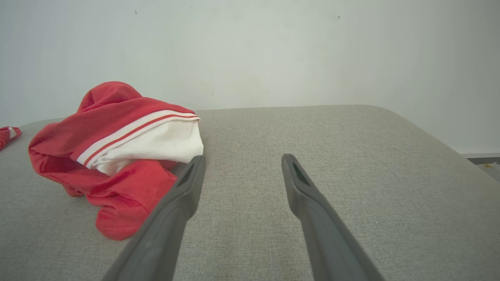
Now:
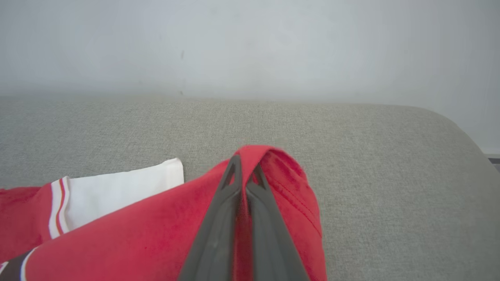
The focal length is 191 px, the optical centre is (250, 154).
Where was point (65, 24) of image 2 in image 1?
[144, 73]
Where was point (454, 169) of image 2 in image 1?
[377, 119]
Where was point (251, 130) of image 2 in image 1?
[257, 111]
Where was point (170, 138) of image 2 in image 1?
[212, 115]
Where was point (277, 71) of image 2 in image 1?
[271, 97]
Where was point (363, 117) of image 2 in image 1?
[323, 106]
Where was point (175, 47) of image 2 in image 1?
[209, 85]
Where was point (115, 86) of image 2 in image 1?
hidden
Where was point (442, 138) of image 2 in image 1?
[372, 111]
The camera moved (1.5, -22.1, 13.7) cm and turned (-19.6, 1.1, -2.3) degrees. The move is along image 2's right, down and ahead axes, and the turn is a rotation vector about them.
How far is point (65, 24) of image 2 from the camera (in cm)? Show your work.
Same point in image 1: (144, 73)
Lens distortion: too large to triangulate
Depth by eye ≈ 35.0 cm
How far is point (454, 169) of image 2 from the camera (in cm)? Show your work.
Same point in image 1: (377, 119)
Lens distortion: too large to triangulate
Depth by eye ≈ 23.2 cm
